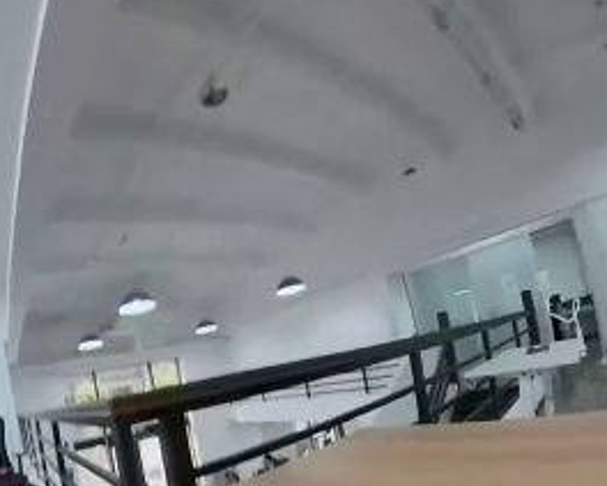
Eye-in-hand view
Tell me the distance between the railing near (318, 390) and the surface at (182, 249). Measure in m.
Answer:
3.63 m
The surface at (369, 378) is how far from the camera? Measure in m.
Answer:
6.06 m
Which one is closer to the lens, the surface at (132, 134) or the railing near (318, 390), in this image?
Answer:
The surface at (132, 134)
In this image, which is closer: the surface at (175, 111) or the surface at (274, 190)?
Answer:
The surface at (175, 111)
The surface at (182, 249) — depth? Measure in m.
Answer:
5.20 m
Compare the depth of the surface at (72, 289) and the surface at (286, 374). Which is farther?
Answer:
The surface at (72, 289)
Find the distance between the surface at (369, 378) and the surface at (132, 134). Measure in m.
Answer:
5.17 m
